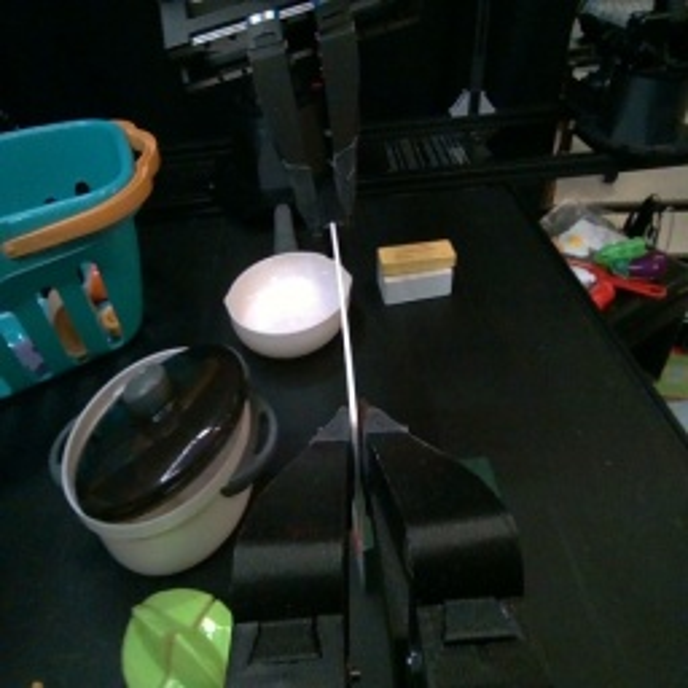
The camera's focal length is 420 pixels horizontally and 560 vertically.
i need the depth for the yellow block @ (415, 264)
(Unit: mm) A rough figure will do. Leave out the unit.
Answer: 333
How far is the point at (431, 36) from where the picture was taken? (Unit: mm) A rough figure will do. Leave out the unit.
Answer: 525
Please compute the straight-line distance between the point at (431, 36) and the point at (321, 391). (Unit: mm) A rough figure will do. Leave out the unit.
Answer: 413
